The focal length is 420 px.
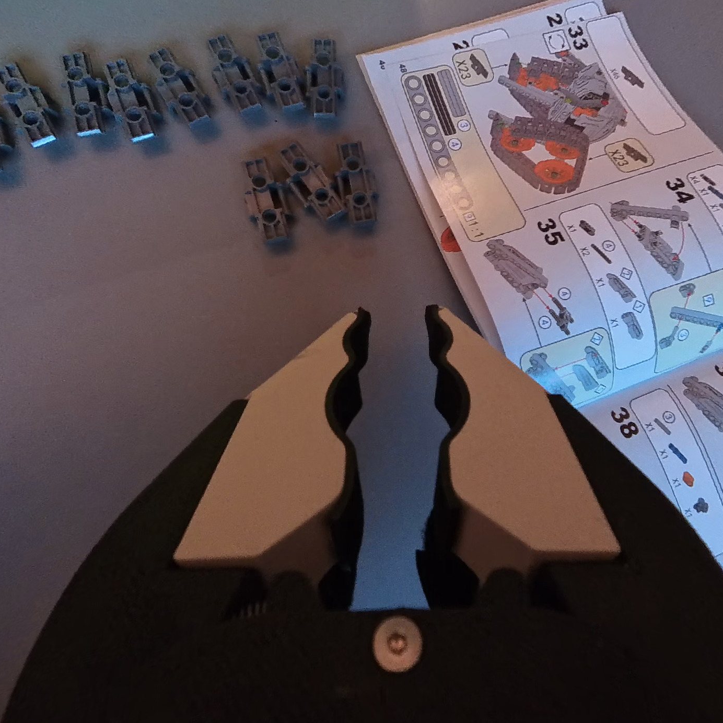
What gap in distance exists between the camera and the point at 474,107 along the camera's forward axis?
7.30 inches

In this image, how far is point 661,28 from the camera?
190mm

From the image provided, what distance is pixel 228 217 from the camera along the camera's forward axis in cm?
18.5

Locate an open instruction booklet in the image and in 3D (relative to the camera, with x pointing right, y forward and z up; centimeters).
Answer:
(636, 283), at (10.9, 15.3, 3.1)

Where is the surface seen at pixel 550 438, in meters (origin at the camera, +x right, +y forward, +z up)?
(0.038, 0.081, -0.015)

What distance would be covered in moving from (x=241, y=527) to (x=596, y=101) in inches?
8.89

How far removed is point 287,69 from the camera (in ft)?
0.600

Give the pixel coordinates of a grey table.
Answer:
[93, 338]

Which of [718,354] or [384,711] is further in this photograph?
[718,354]

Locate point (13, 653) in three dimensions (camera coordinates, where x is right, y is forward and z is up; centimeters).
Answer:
(-12.2, 16.8, -10.4)

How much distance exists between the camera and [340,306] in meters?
0.180

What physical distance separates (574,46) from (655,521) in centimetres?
22.4

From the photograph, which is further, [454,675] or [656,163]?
[656,163]

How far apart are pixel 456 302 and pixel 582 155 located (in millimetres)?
86

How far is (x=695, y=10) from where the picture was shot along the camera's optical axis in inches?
7.52

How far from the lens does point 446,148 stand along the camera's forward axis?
18.3 cm

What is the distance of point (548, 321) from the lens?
15.4 centimetres

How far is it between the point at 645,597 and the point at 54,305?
8.36 inches
